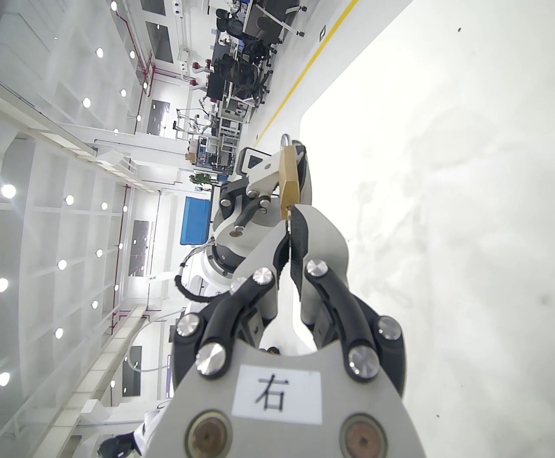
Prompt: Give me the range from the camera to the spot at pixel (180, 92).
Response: Approx. 5.78 m

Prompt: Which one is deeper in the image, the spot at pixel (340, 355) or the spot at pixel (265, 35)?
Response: The spot at pixel (265, 35)

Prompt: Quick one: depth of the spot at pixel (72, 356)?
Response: Approx. 3.44 m

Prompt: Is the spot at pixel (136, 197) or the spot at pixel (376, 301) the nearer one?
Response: The spot at pixel (376, 301)

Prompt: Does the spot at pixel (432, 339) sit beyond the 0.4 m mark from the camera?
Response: Nope

